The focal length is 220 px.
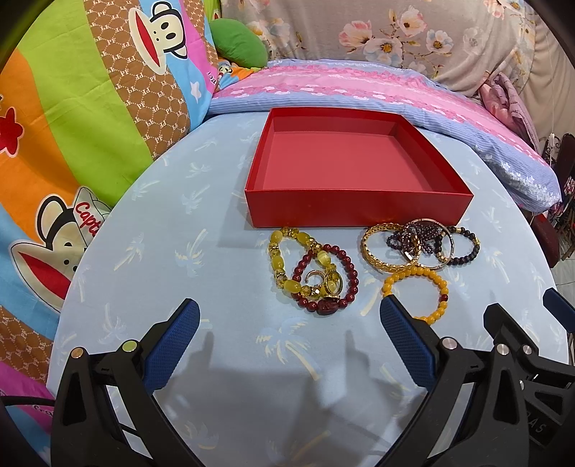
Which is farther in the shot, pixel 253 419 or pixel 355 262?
pixel 355 262

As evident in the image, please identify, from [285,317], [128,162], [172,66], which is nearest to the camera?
[285,317]

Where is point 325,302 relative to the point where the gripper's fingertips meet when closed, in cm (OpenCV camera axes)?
(3.0, 1.9, 3.6)

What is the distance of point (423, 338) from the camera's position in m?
0.068

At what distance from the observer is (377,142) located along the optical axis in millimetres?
345

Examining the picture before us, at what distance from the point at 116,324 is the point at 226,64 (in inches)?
35.79

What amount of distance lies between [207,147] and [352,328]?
37.1 centimetres

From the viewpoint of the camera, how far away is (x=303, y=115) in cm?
35.1

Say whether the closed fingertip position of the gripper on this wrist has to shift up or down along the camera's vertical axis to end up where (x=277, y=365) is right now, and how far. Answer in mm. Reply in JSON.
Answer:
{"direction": "down", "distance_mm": 61}

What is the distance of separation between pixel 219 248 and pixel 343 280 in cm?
12.3

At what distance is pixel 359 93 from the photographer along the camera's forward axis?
48.4 centimetres

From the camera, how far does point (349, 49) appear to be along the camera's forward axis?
0.848 metres

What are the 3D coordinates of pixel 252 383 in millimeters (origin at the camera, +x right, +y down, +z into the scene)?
(-25, 107, 131)

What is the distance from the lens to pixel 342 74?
69.6 cm

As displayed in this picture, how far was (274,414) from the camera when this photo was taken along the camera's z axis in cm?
11.5

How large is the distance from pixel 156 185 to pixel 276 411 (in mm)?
327

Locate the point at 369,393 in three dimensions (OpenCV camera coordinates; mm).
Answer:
(59, 114, 119)

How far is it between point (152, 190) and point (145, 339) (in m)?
0.281

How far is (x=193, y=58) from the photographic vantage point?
1.322 feet

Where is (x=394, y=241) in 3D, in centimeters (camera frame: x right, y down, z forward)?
(10.9, 0.8, 20.8)

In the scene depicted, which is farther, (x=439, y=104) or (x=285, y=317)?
(x=439, y=104)

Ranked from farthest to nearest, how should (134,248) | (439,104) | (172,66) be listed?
(439,104), (172,66), (134,248)

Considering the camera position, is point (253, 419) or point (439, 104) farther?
point (439, 104)

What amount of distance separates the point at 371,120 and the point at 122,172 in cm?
44.2

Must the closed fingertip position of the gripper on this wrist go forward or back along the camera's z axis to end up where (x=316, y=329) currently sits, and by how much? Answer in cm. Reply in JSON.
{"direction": "forward", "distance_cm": 2.6}

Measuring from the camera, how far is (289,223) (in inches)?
8.62

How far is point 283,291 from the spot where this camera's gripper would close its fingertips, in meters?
0.052
